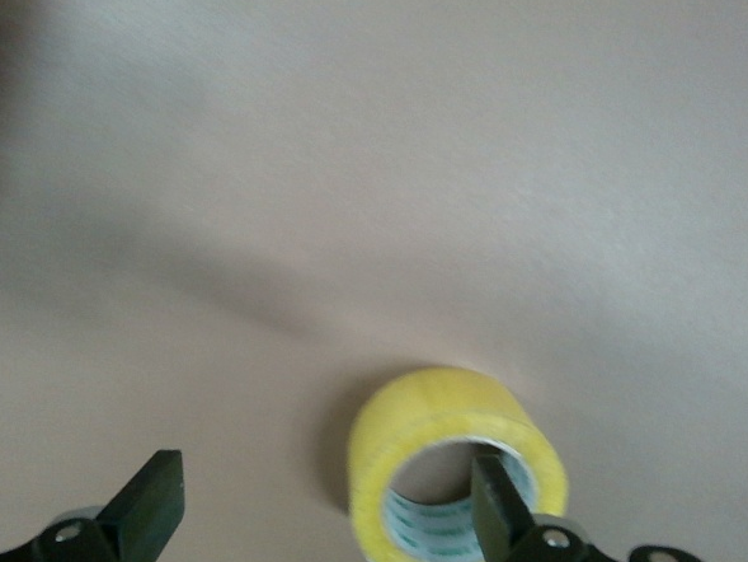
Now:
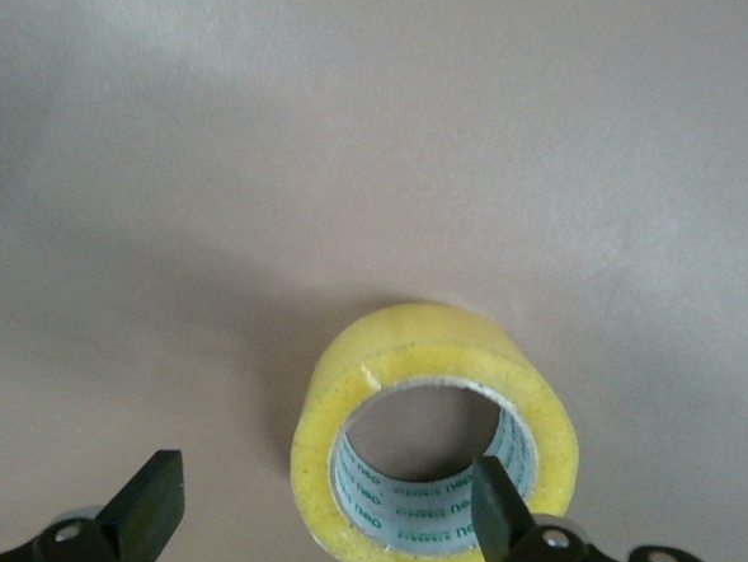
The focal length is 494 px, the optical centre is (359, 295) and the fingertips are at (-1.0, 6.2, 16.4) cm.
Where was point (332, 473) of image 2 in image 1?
[382, 509]
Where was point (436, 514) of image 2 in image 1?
[456, 532]
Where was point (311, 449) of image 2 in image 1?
[367, 493]
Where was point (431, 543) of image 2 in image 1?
[455, 556]
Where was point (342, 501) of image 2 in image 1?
[388, 530]
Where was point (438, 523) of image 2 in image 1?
[459, 539]
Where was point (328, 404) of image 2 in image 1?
[381, 460]
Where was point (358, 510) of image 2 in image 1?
[398, 534]
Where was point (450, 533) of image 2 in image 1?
[469, 547]
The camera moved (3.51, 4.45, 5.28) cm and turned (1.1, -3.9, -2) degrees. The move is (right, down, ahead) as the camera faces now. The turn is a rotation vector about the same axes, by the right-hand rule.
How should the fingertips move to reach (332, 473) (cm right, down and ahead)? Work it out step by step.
Same point in image 1: (382, 509)
Lens distortion: small
Corrected for the turn = (382, 509) rotated by (-1.1, 3.9, 2) degrees = (408, 523)
Shift in x = 408 − 332 = 76 px
Pixels from centre = 408 − 359 = 49 px
Depth = (focal length × move right − pixels from centre × move ahead) ÷ shift = (494 × 3.51 − 49 × 5.28) ÷ 76 = (1733.94 − 258.72) ÷ 76 = 1475.22 ÷ 76 = 19.4 cm
Right of the camera = (x − centre x) × depth ÷ focal length = (332 − 359) × 19.4 ÷ 494 = -1.1 cm
Down from the camera = (y − centre y) × depth ÷ focal length = (473 − 295) × 19.4 ÷ 494 = 7.0 cm
Offset = (right, down, depth) − fingertips = (-1.1, 7.0, 19.4) − (-1.0, 6.2, 16.4) = (-0.1, 0.8, 3.0) cm
Is that point where the fingertips would close? no
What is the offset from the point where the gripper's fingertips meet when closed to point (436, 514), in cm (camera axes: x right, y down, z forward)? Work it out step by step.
Same point in image 1: (456, 532)
Lens distortion: small
Corrected for the turn = (456, 532) rotated by (-1.1, 3.9, 2) degrees = (484, 551)
Shift in x = 484 − 436 = 48 px
Pixels from centre = 484 − 359 = 125 px
Depth = (focal length × move right − pixels from centre × move ahead) ÷ shift = (494 × 3.51 − 125 × 5.28) ÷ 48 = (1733.94 − 660) ÷ 48 = 1073.94 ÷ 48 = 22.4 cm
Right of the camera = (x − centre x) × depth ÷ focal length = (436 − 359) × 22.4 ÷ 494 = 3.5 cm
Down from the camera = (y − centre y) × depth ÷ focal length = (514 − 295) × 22.4 ÷ 494 = 9.9 cm
Offset = (right, down, depth) − fingertips = (3.5, 9.9, 22.4) − (-1.0, 6.2, 16.4) = (4.5, 3.7, 6.0) cm
Is that point where the fingertips would close? no
